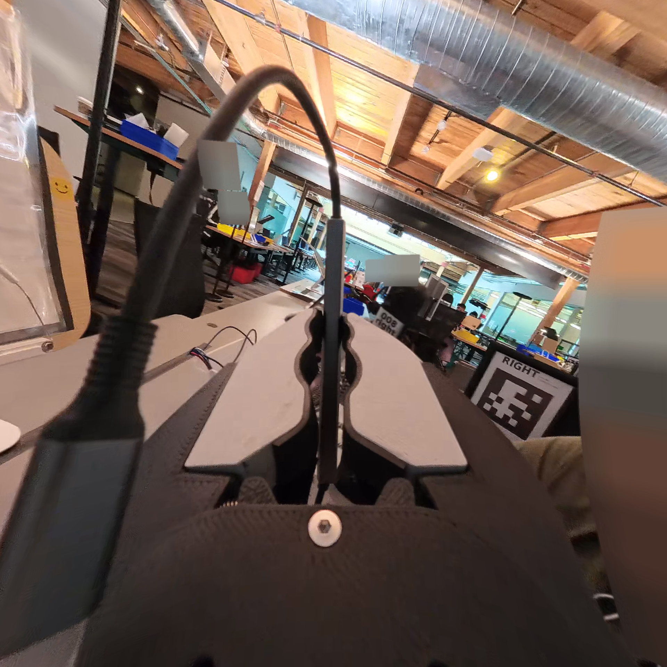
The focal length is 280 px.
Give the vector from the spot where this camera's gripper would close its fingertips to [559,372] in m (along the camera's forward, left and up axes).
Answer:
(0.593, -0.595, -0.112)

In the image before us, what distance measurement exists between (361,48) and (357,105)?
1.357 metres

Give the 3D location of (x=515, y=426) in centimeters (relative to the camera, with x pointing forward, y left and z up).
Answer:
(80.6, -52.5, -26.9)

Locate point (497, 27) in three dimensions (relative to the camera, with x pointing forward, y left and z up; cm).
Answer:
(176.4, -103.5, 193.0)

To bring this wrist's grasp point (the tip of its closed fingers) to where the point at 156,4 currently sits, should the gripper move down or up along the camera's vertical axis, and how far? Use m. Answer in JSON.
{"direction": "up", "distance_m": 3.417}

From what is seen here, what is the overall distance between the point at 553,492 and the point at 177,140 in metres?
2.698

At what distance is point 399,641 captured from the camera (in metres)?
0.038

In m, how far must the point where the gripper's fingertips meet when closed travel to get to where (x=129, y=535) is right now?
0.110

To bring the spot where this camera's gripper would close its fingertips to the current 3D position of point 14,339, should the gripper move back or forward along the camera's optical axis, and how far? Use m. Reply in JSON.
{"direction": "forward", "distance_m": 0.136}

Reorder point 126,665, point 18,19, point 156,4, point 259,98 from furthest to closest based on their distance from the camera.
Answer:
point 259,98 > point 156,4 > point 18,19 > point 126,665

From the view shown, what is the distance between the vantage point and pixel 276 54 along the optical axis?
4.268 meters

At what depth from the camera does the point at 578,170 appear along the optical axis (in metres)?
3.613

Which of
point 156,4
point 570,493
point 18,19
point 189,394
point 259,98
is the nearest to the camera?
point 18,19

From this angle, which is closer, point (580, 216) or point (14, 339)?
point (14, 339)

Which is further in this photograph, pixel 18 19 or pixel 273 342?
pixel 18 19

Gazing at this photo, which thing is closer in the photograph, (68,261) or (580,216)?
(68,261)

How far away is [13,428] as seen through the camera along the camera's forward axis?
343mm

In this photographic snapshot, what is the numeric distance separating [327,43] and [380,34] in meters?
2.158

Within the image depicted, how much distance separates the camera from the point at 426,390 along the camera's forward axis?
84 millimetres

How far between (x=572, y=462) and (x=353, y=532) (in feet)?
1.628

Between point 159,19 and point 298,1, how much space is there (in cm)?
376.3

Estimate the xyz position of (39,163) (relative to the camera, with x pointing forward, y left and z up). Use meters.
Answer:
(0.295, 0.311, 0.179)

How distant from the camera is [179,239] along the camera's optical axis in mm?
57

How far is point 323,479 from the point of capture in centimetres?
12.3

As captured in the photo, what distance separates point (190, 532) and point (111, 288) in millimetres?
3276

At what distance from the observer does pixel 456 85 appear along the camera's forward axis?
7.108ft

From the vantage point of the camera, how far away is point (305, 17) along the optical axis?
9.070 ft
